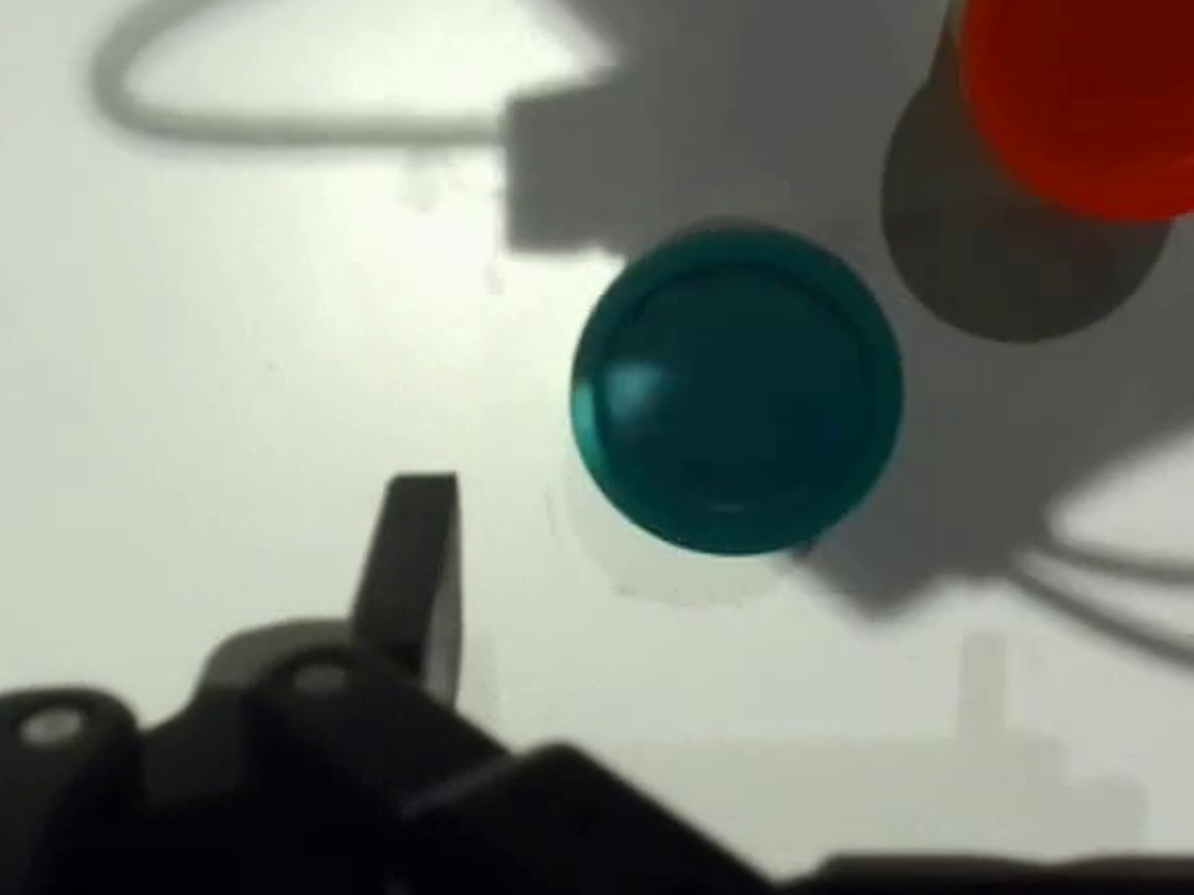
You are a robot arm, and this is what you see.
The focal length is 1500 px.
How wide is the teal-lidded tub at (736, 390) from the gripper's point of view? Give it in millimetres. 50 mm.
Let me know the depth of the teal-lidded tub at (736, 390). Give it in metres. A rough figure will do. 0.23 m.
